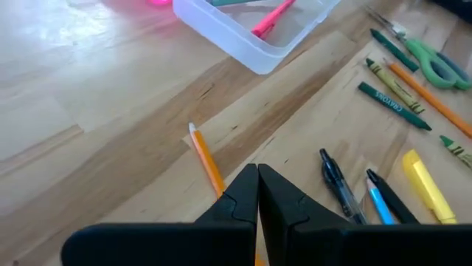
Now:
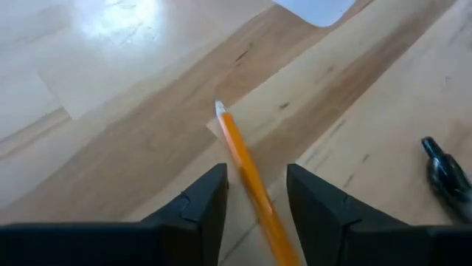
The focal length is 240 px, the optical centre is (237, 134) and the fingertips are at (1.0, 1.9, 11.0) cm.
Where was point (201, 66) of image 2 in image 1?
[178, 98]
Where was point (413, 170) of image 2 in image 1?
[313, 168]
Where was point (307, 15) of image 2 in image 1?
[252, 65]
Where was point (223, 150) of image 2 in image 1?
[194, 155]
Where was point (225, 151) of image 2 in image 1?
[195, 156]
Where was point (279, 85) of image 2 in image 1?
[231, 113]
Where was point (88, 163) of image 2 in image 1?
[99, 164]
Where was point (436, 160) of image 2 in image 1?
[326, 162]
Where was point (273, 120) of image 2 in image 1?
[228, 137]
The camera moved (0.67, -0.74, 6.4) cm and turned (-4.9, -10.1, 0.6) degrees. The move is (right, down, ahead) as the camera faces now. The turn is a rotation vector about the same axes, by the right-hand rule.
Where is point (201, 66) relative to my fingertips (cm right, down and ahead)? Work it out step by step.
Same point in image 1: (178, 98)
Lens distortion: small
With the camera's turn undone = (178, 98) rotated by (4.9, 10.1, -0.6) degrees = (220, 78)
Shift in x = 220 - 201 = 19 px
Pixels from centre = 220 - 237 = -17 px
Depth = (focal length * move right - pixels from centre * move ahead) / shift = (240 * 0.67 - (-17) * 6.4) / 19 = (160.8 - (-108.8)) / 19 = 269.6 / 19 = 14.2 cm
Right of the camera = (x - centre x) * depth / focal length = (201 - 237) * 14.2 / 240 = -2.1 cm
Down from the camera = (y - centre y) * depth / focal length = (66 - 134) * 14.2 / 240 = -4.0 cm
From the fingertips = (right, down, depth) - fingertips = (-2.1, -4.0, 14.2) - (1.0, 1.9, 11.0) = (-3.1, -5.9, 3.2) cm
Between the fingers? no
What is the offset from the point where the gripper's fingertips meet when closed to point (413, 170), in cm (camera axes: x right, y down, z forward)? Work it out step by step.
Same point in image 1: (313, 168)
Lens distortion: small
With the camera's turn undone = (313, 168) rotated by (4.9, 10.1, -0.6) degrees = (362, 148)
Shift in x = 362 - 413 = -51 px
Pixels from centre = 362 - 237 = 125 px
Depth = (focal length * move right - pixels from centre * move ahead) / shift = (240 * 0.67 - 125 * 6.4) / (-51) = (160.8 - 800) / (-51) = -639.2 / (-51) = 12.5 cm
Right of the camera = (x - centre x) * depth / focal length = (413 - 237) * 12.5 / 240 = 9.2 cm
Down from the camera = (y - centre y) * depth / focal length = (170 - 134) * 12.5 / 240 = 1.9 cm
From the fingertips = (right, down, depth) - fingertips = (9.2, 1.9, 12.5) - (1.0, 1.9, 11.0) = (8.2, 0.0, 1.5) cm
Between the fingers? no
